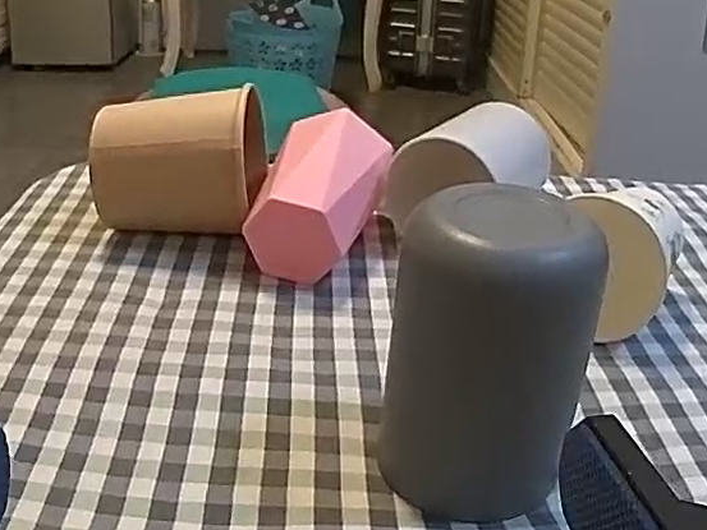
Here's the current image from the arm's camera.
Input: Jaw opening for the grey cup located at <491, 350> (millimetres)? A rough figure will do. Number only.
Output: 64
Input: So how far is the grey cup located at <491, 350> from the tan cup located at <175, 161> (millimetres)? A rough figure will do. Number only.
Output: 228
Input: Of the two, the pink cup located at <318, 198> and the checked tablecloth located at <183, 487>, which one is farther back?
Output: pink cup
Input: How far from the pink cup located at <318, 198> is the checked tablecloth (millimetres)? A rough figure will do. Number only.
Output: 168
